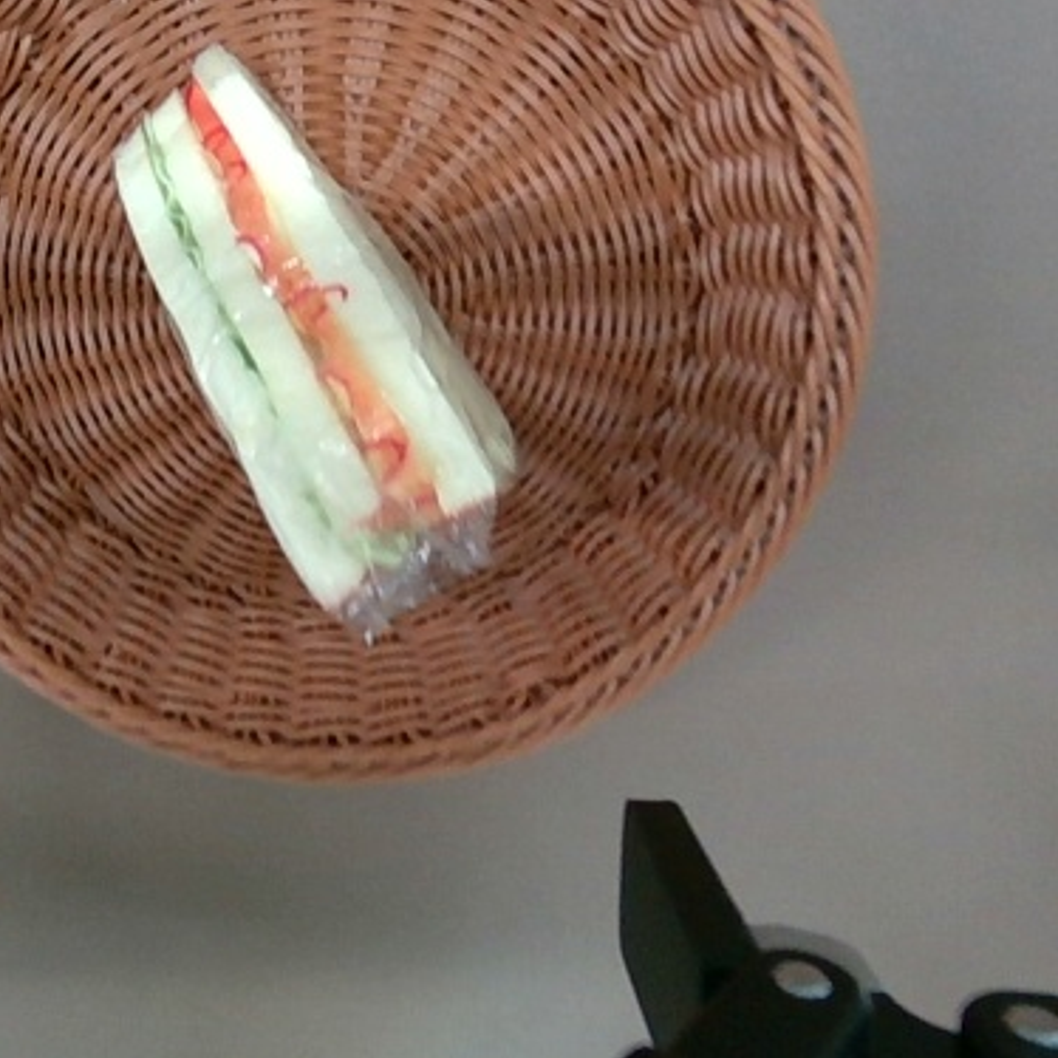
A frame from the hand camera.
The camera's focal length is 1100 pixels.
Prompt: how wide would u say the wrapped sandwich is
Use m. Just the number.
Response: 0.06

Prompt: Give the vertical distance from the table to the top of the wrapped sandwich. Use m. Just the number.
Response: 0.13

